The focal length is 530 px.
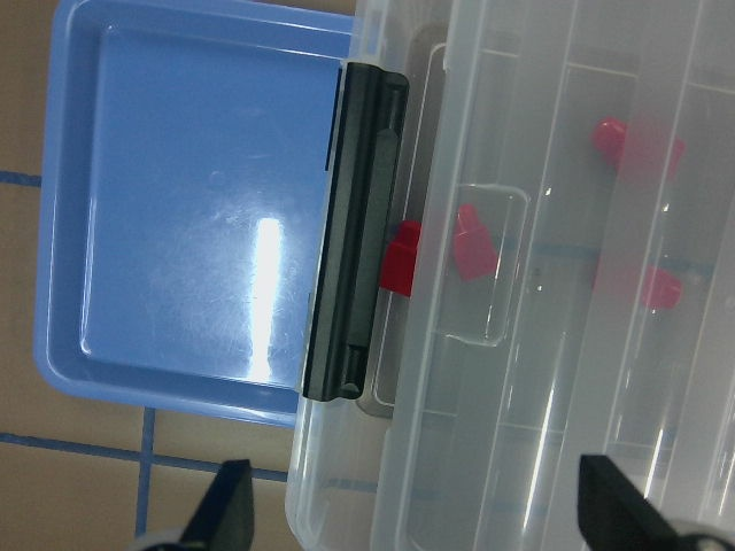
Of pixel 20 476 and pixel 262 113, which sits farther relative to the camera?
pixel 20 476

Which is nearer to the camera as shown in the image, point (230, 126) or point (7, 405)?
point (230, 126)

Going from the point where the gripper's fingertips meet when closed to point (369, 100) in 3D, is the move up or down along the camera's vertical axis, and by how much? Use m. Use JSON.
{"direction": "up", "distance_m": 0.148}

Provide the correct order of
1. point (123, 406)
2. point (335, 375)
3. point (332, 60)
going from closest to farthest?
point (335, 375) < point (332, 60) < point (123, 406)

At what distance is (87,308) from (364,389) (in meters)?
0.289

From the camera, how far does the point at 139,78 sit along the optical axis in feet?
1.441

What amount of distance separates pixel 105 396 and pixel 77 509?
0.134 m

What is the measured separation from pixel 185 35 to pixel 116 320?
0.251 metres

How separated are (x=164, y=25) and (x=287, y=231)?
0.190 metres

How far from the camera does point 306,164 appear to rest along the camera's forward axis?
0.449 meters

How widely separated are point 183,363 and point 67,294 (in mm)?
113

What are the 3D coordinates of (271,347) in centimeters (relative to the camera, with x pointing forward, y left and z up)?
(47.2, 9.0, -6.5)

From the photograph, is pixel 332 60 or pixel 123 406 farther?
pixel 123 406

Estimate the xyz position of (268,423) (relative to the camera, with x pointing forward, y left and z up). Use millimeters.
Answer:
(463, 91, -130)

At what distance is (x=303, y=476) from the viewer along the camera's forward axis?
312 millimetres

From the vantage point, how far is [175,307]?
46.8 cm

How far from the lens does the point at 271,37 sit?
16.66 inches

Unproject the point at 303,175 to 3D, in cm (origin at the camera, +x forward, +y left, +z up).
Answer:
(45.0, 5.8, 8.4)

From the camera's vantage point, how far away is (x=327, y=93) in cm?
44.0

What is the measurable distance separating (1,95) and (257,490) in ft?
1.349

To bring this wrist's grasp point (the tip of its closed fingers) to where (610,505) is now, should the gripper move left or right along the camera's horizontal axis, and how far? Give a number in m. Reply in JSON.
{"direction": "right", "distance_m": 0.044}

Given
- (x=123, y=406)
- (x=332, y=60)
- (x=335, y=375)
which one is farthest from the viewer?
(x=123, y=406)

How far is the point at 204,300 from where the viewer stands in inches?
18.40

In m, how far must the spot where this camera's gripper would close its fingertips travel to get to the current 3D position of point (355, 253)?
0.145

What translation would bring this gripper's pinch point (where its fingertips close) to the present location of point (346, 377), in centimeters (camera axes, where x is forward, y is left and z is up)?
(13.9, 2.7, 0.1)

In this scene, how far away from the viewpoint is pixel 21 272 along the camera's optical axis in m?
0.468

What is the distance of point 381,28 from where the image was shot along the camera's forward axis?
0.907 ft
